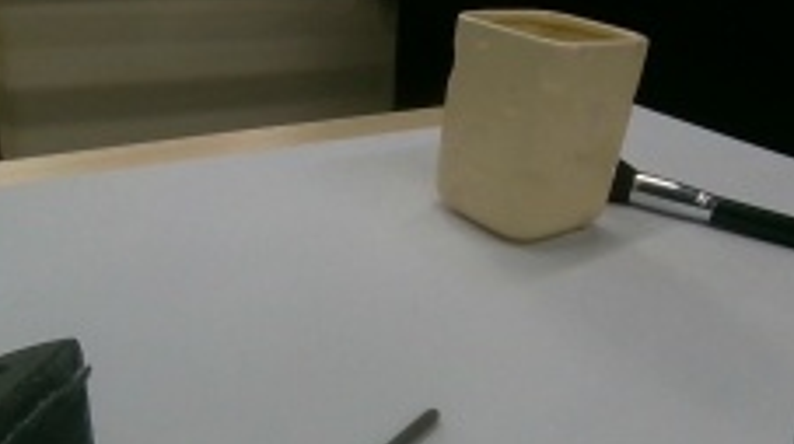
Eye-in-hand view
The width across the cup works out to 10 cm.
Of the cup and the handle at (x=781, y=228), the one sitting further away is the handle.
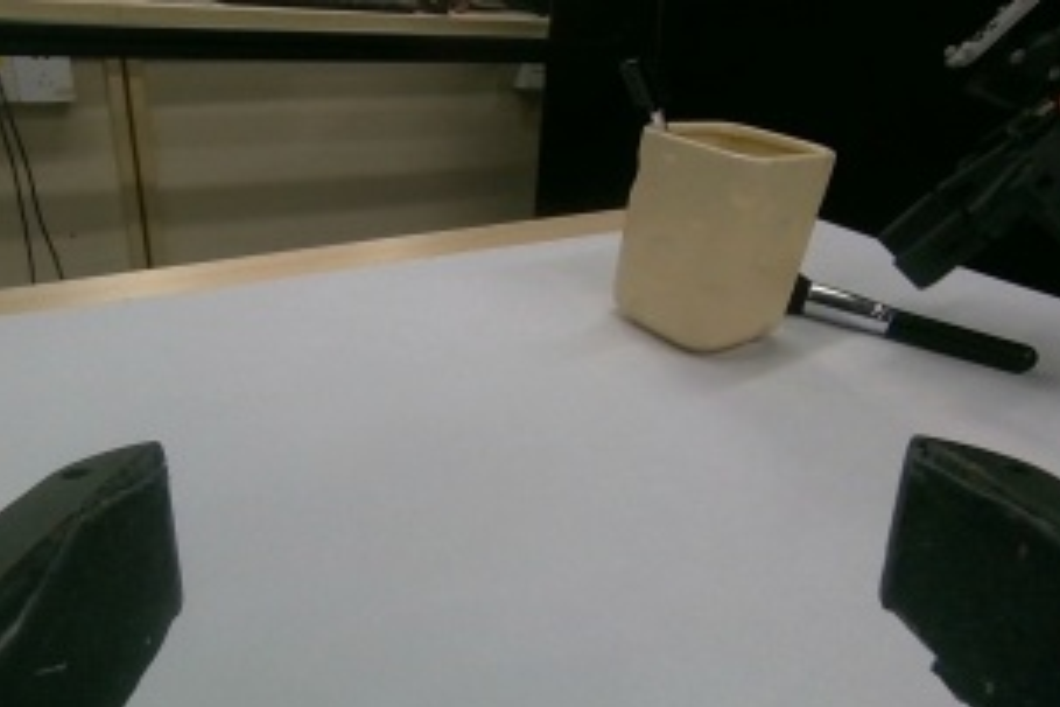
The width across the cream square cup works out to 9 cm.
